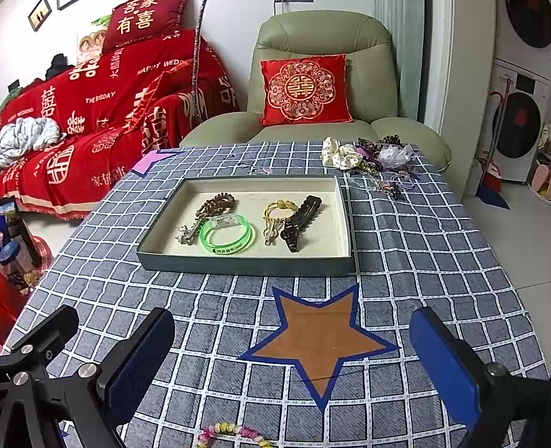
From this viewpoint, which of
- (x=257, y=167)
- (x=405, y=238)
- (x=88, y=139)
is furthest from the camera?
(x=88, y=139)

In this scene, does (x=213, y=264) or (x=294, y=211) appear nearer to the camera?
(x=213, y=264)

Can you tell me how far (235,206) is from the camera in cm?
48.1

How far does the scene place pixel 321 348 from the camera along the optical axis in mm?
268

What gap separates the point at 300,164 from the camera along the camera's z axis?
0.61m

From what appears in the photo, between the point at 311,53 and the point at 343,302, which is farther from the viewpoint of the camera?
the point at 311,53

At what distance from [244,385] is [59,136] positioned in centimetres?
221.5

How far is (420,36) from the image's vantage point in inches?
40.76

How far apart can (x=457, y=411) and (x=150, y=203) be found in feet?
1.86

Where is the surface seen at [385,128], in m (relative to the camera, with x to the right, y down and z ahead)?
(0.451, -0.400, 1.048)

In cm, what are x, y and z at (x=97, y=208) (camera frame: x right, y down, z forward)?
(-38.9, -3.5, 52.2)

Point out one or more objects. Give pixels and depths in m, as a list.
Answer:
- checked tablecloth [412,247]: 0.373 m
- tray [249,263]: 0.341 m

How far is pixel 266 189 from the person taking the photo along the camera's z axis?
513mm

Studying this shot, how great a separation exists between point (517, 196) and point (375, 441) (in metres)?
2.17

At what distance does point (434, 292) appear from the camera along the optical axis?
307 millimetres

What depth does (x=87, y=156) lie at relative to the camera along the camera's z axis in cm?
120.3

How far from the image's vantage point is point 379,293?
316 mm

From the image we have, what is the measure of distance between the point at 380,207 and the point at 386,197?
4.8 cm
